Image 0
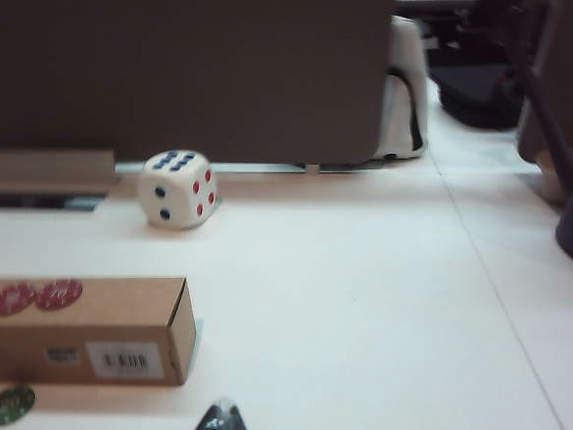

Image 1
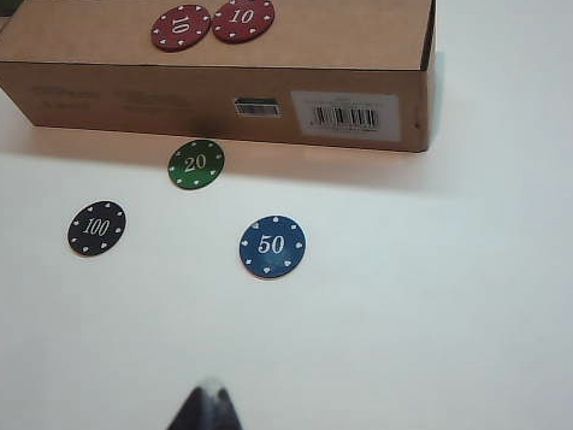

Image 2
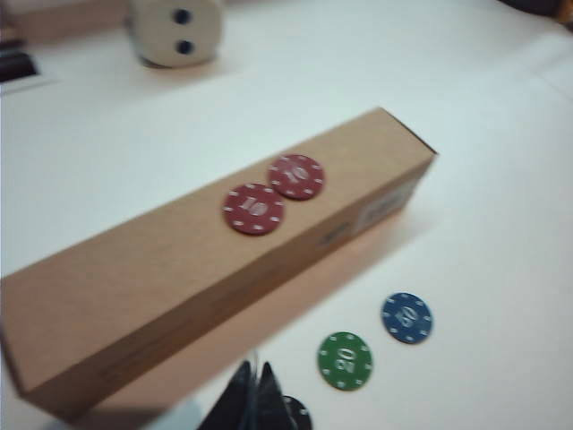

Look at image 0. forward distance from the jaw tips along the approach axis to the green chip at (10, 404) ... 7 inches.
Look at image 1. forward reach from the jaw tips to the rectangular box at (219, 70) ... 9 inches.
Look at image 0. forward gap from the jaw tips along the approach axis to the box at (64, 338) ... 8 inches.
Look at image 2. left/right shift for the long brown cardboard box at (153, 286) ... Left 3 inches.
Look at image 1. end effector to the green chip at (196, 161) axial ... 10 inches.
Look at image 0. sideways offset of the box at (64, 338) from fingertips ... Left 6 inches.
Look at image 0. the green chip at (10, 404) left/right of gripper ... Left.
